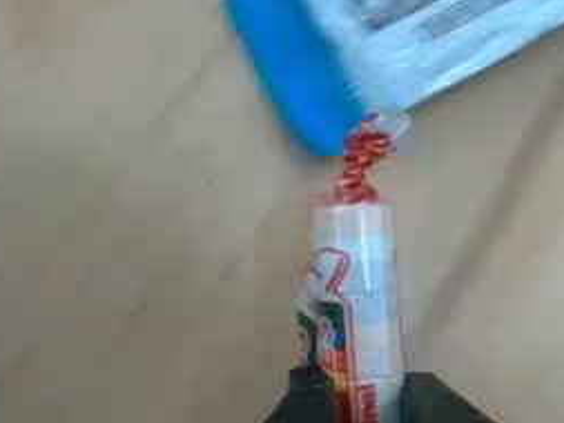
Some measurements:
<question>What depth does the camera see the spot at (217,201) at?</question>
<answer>Estimated at 4.9 inches.</answer>
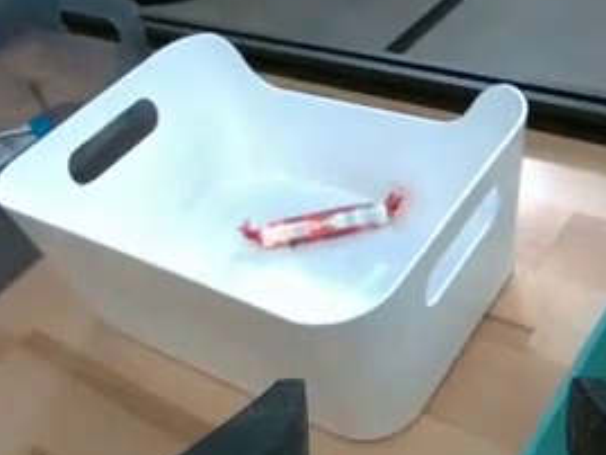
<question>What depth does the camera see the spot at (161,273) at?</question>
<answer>Estimated at 10.3 inches.</answer>
